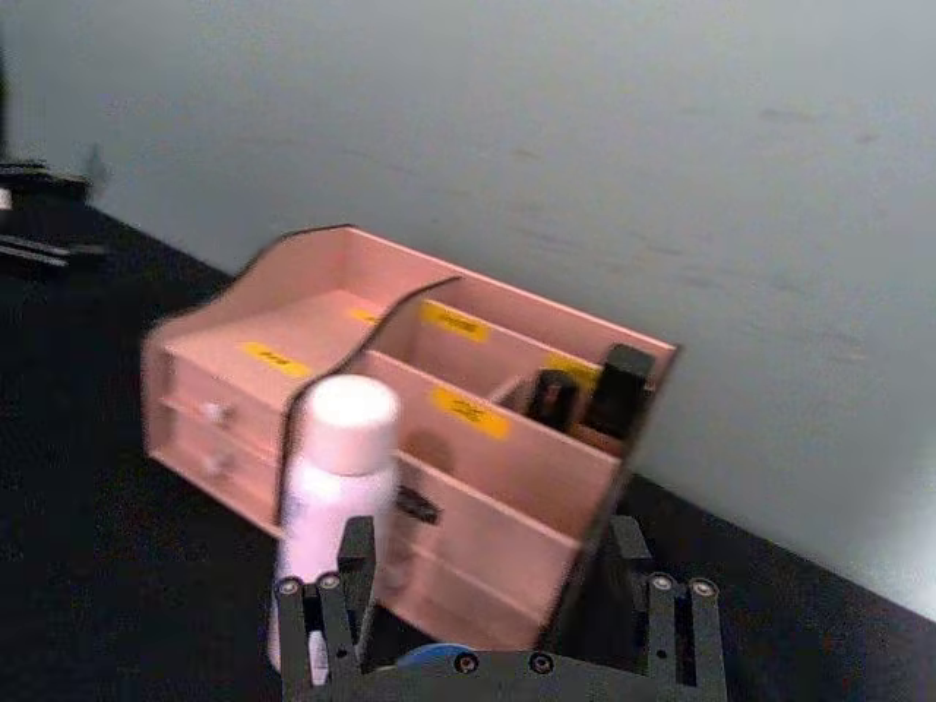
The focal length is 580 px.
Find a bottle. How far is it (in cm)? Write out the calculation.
Pixel: (342, 478)
Edge pixels: (289, 475), (396, 487)
Size in the image = sqrt((396 - 289)^2 + (487 - 475)^2) = 108 px
True size: about 4.3 cm
Distance = focal length * true size / size in the image = 580 * 4.3 / 108 = 23.1 cm
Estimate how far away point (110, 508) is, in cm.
33.2
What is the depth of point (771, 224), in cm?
39.5
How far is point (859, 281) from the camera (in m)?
0.379
